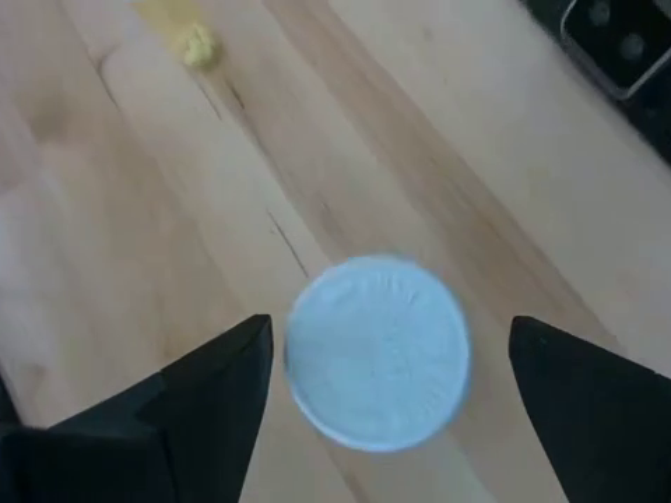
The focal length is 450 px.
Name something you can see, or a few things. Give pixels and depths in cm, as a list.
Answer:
- white cap [376, 370]: 9.7 cm

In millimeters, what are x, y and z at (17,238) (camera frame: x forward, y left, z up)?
(225, 156, 6)

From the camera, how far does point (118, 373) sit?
0.205m

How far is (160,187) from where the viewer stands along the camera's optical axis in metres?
0.218

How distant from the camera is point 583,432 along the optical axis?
0.076 meters

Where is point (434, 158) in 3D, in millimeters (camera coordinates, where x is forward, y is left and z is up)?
(198, -43, 41)

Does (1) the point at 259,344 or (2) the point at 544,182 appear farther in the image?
(2) the point at 544,182

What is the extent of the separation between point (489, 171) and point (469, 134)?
0.74 inches

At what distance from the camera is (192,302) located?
20.5cm

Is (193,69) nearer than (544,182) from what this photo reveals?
No

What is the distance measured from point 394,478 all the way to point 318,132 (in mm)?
152

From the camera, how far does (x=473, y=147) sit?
0.641 ft

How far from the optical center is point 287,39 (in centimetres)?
22.0

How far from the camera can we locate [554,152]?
189 millimetres

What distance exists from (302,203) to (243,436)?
131mm

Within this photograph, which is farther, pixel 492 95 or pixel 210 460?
pixel 492 95

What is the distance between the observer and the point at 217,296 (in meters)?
0.204

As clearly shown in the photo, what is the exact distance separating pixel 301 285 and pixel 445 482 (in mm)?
99
